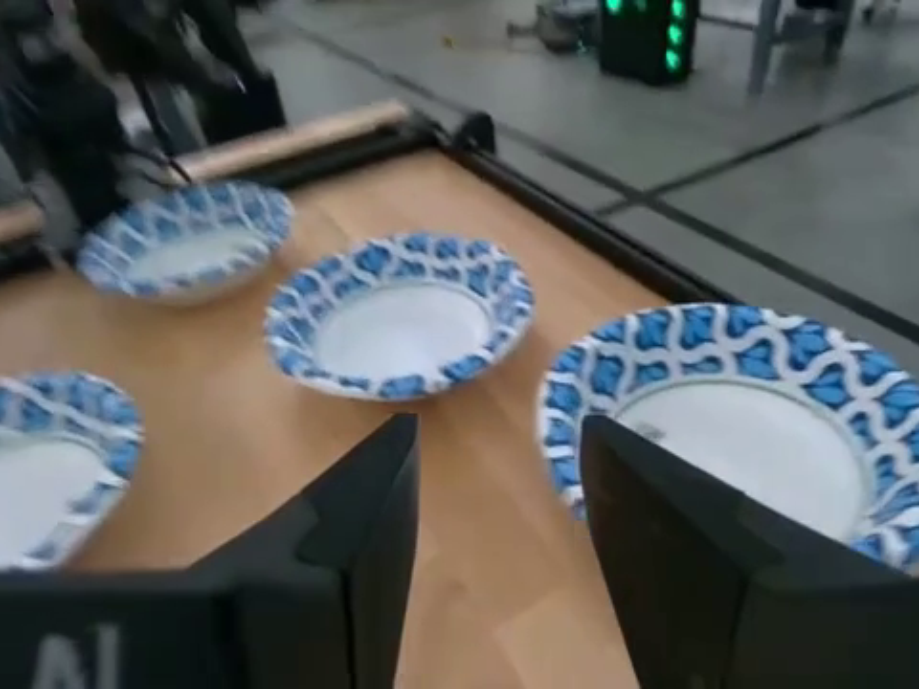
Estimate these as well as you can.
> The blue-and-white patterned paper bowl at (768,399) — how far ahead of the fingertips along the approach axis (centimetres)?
approximately 22.3 centimetres
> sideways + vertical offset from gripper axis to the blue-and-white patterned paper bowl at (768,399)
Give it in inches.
6.7 inches right, 3.9 inches down
